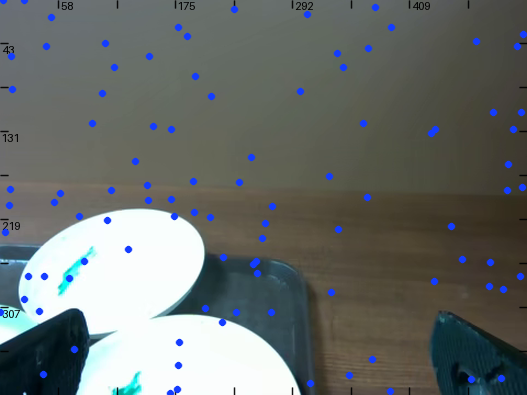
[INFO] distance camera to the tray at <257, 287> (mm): 387
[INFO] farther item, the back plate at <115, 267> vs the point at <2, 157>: point at <2, 157>
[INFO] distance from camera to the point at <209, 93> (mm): 564
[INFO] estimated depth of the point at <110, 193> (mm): 599
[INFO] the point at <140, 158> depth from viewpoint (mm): 617
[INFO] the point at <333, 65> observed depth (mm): 539
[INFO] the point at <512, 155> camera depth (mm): 595
